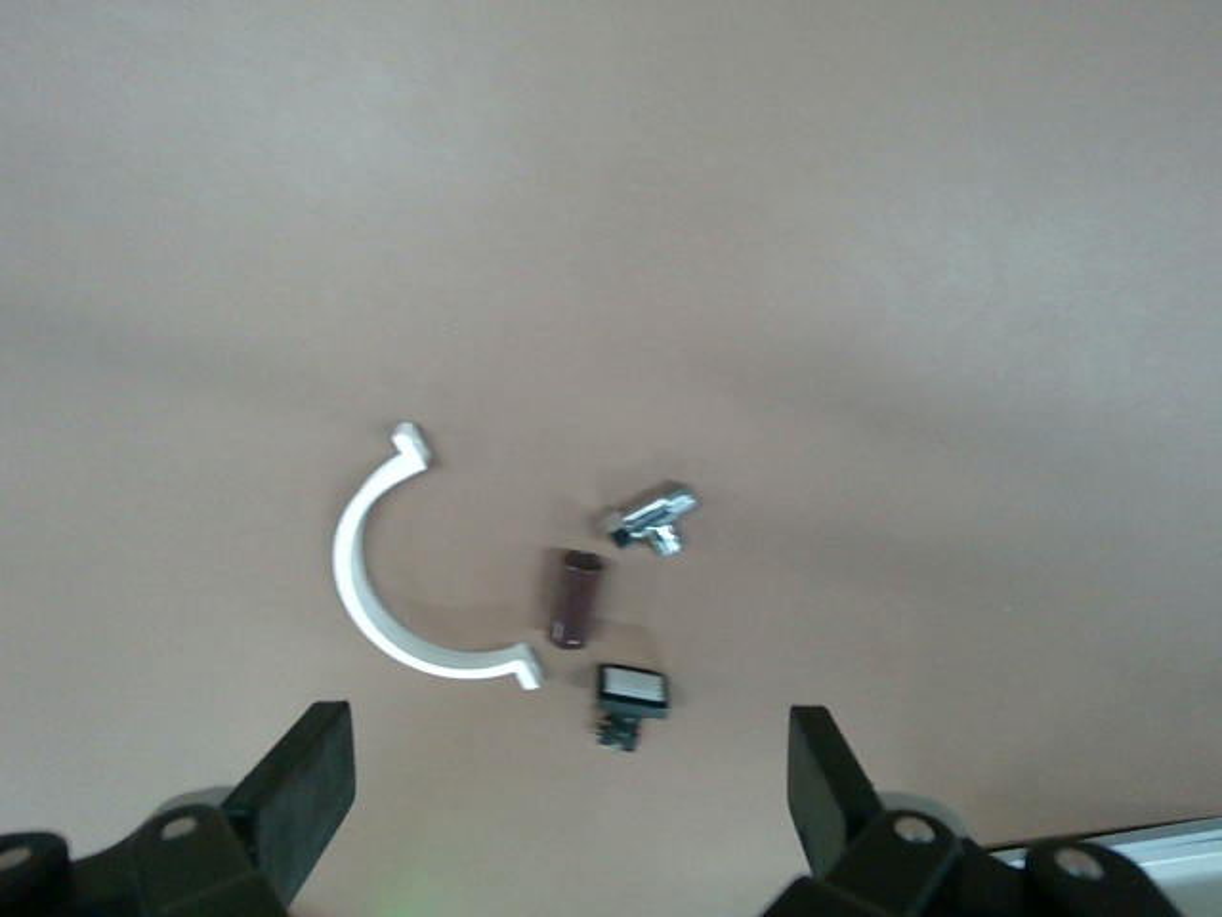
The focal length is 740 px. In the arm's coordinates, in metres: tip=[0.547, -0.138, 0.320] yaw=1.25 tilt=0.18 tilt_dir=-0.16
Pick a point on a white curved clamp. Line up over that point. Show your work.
White curved clamp: at (388, 635)
Going straight down, the gripper lands at: (585, 429)
Gap right in the picture ≈ -0.137 m
Gap up in the picture ≈ -0.136 m
Picture right, in the arm's axes = (cos(yaw), sin(yaw)) = (cos(1.25), sin(1.25)) = (0.315, 0.949)
Picture up, in the arm's axes = (-sin(yaw), cos(yaw)) = (-0.949, 0.315)
Move = gap right × picture right + gap up × picture up = -0.137 × (0.315, 0.949) + (-0.136) × (-0.949, 0.315) = (0.086, -0.173) m
Target = tip + move = (0.547, -0.138) + (0.086, -0.173) = (0.633, -0.311) m
Length of the move = √(0.086² + (-0.173)²) = 0.193 m
Lined up to begin with (within 0.02 m)? 0.193 ≥ 0.02, so no
